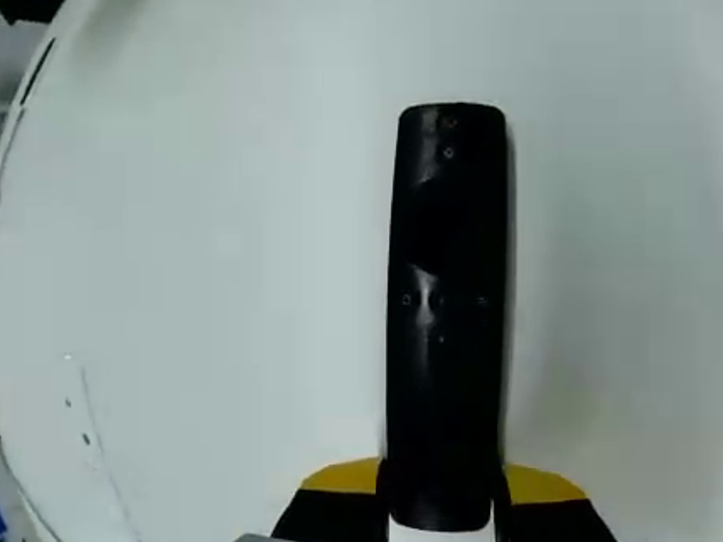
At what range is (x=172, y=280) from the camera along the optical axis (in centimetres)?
15.8

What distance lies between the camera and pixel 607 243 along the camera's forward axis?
103 mm

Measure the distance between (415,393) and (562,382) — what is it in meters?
0.05

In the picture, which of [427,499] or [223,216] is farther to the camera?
[223,216]

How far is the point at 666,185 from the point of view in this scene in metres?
0.10

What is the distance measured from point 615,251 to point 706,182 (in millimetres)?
57

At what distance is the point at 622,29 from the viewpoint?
10.1 centimetres

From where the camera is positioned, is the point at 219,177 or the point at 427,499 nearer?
the point at 427,499

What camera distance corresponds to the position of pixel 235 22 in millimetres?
163

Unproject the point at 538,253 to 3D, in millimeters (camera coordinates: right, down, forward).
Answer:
(59, -6, 110)

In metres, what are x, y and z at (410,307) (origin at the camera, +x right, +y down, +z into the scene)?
(0.015, 0.011, 0.106)

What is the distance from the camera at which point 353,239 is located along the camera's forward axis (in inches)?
5.12

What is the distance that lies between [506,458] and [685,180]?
130 millimetres

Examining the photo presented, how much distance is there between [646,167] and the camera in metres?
0.10

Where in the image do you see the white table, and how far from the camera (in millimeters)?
[683, 239], 92 millimeters

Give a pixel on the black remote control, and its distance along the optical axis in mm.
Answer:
[447, 307], 102 mm

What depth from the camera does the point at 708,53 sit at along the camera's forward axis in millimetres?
85

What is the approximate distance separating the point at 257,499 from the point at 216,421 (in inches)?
1.62

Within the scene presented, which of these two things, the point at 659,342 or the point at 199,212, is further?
the point at 199,212
